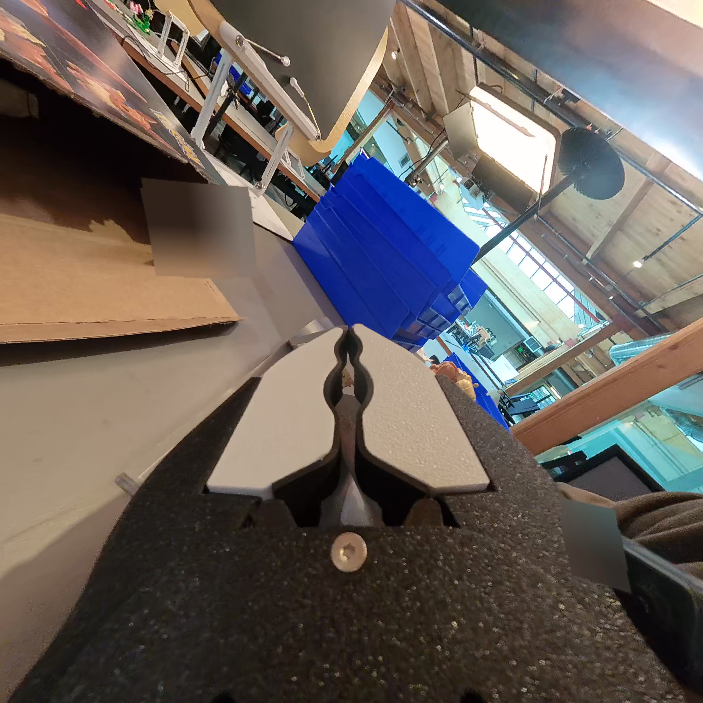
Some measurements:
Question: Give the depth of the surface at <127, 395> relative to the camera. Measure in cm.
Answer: 15.8 cm

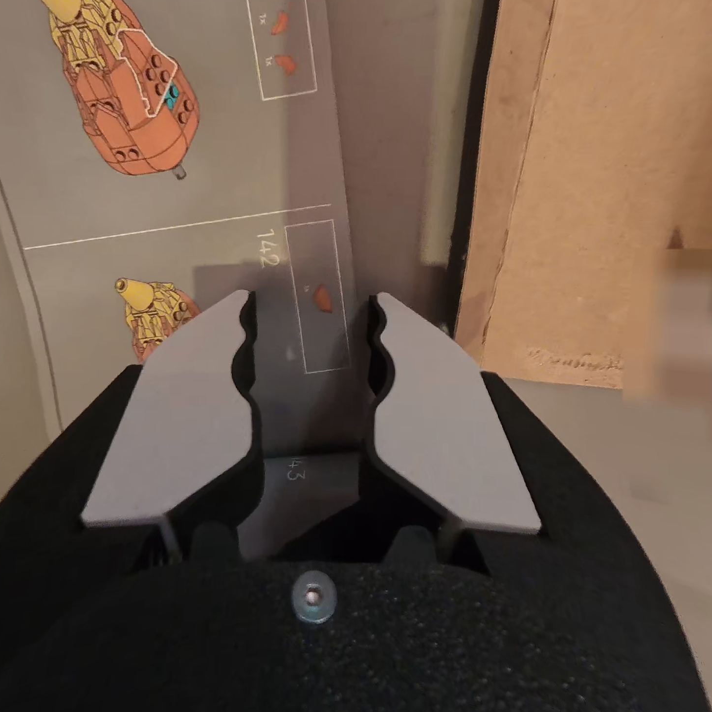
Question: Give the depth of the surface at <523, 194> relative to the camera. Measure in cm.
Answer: 13.6 cm

